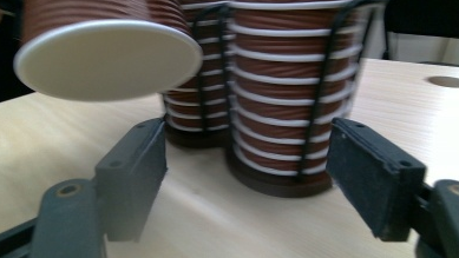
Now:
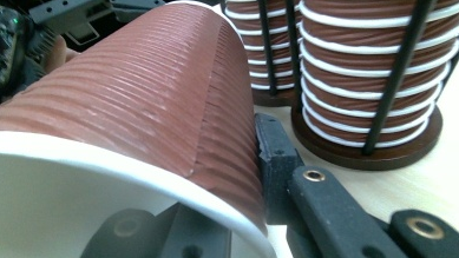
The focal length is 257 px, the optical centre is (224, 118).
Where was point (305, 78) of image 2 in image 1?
[238, 114]
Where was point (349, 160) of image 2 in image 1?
[284, 189]
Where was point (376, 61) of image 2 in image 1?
[301, 91]
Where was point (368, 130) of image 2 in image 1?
[298, 157]
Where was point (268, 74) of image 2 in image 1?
[200, 116]
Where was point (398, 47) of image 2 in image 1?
[316, 79]
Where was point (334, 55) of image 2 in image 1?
[265, 87]
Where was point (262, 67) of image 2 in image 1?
[194, 109]
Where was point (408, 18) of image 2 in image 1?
[320, 55]
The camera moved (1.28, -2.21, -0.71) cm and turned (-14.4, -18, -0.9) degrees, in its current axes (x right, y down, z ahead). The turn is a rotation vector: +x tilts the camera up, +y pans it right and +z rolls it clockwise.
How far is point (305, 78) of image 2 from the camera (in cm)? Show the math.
Match in image 1: (238, 114)
Lens distortion: small
Corrected for the turn = (238, 114) rotated by (14.4, 18, 0.9) degrees = (327, 45)
Shift in y = 45 − 78 = -33 px
Pixels from centre = 45 − 118 = -73 px
Depth = (focal length × move down − pixels from centre × move ahead) ÷ shift = (257 × (-2.21) − (-73) × (-0.71)) ÷ (-33) = (-567.97 − 51.83) ÷ (-33) = -619.8 ÷ (-33) = 18.8 cm
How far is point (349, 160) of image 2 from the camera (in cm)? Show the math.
Match in image 1: (284, 189)
Lens distortion: small
Corrected for the turn = (284, 189) rotated by (14.4, 18, 0.9) degrees = (374, 129)
Shift in y = 129 − 160 = -31 px
Pixels from centre = 129 − 118 = 11 px
Depth = (focal length × move down − pixels from centre × move ahead) ÷ shift = (257 × (-2.21) − 11 × (-0.71)) ÷ (-31) = (-567.97 − (-7.81)) ÷ (-31) = -560.16 ÷ (-31) = 18.1 cm
